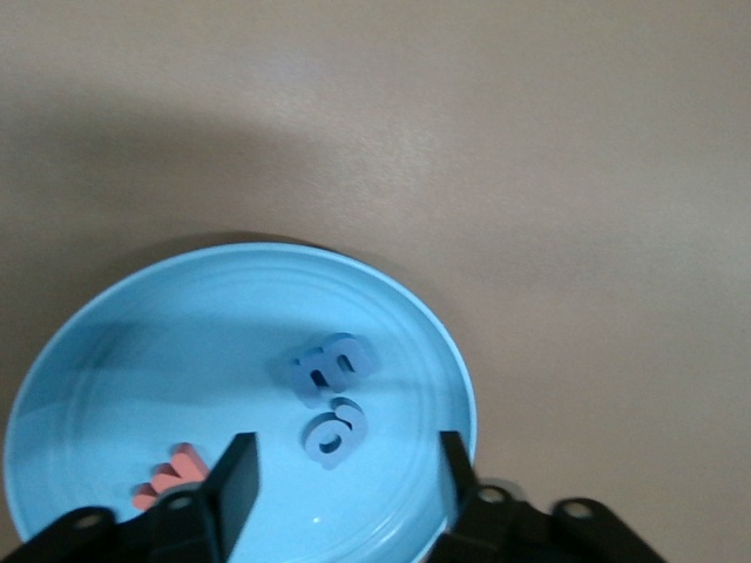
How far is the red letter near column 168, row 476 from where the fingertips are (inches)?
3.9
